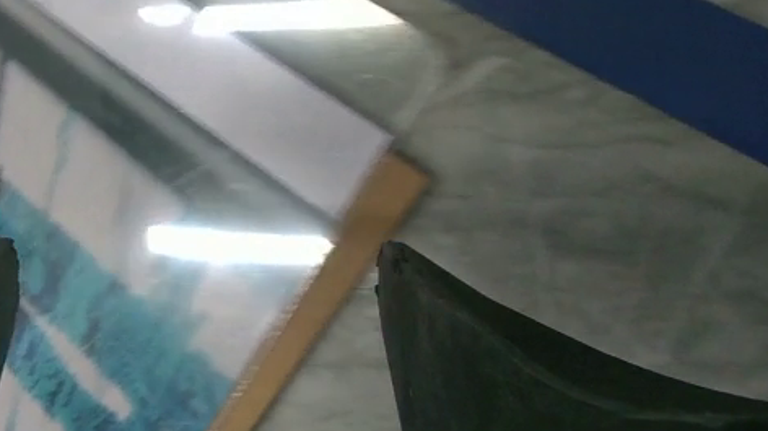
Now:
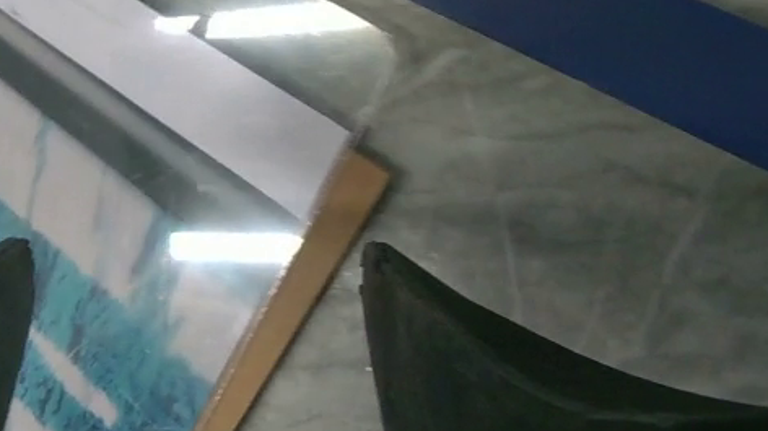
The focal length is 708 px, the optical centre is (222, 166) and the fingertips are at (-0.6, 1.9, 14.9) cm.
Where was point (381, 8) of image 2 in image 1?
[424, 13]
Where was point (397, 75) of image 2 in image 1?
[437, 81]
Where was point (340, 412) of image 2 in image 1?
[362, 410]
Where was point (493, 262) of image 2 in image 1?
[525, 267]
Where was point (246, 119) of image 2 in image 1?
[281, 118]
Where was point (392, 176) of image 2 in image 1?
[428, 180]
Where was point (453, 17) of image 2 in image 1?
[500, 24]
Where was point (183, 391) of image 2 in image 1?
[201, 386]
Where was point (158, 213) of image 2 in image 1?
[184, 210]
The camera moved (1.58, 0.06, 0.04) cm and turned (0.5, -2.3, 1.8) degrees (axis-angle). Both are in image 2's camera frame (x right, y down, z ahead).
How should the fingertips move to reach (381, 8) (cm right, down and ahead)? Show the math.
Same point in image 1: (424, 13)
Lens distortion: small
Corrected for the turn = (424, 13) rotated by (-0.5, 2.3, -1.8) degrees = (450, 11)
Parallax in x = 450 − 381 = 69 px
Pixels from centre = 450 − 222 = 228 px
Depth = (focal length × move right − pixels from centre × move ahead) / parallax = (708 × 1.58 − 228 × 0.04) / 69 = (1118.64 − 9.12) / 69 = 1109.52 / 69 = 16.1 cm
Right of the camera = (x − centre x) × depth / focal length = (381 − 222) × 16.1 / 708 = 3.6 cm
Down from the camera = (y − centre y) × depth / focal length = (8 − 166) × 16.1 / 708 = -3.6 cm
From the fingertips = (right, down, depth) − fingertips = (3.6, -3.6, 16.1) − (-0.6, 1.9, 14.9) = (4.2, -5.5, 1.2) cm
Between the fingers? no
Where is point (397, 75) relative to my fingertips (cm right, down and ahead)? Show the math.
Same point in image 1: (437, 81)
Lens distortion: small
Corrected for the turn = (437, 81) rotated by (-0.5, 2.3, -1.8) degrees = (465, 79)
Parallax in x = 465 − 397 = 68 px
Pixels from centre = 465 − 222 = 243 px
Depth = (focal length × move right − pixels from centre × move ahead) / parallax = (708 × 1.58 − 243 × 0.04) / 68 = (1118.64 − 9.72) / 68 = 1108.92 / 68 = 16.3 cm
Right of the camera = (x − centre x) × depth / focal length = (397 − 222) × 16.3 / 708 = 4.0 cm
Down from the camera = (y − centre y) × depth / focal length = (75 − 166) × 16.3 / 708 = -2.1 cm
From the fingertips = (right, down, depth) − fingertips = (4.0, -2.1, 16.3) − (-0.6, 1.9, 14.9) = (4.6, -4.0, 1.4) cm
Between the fingers? no
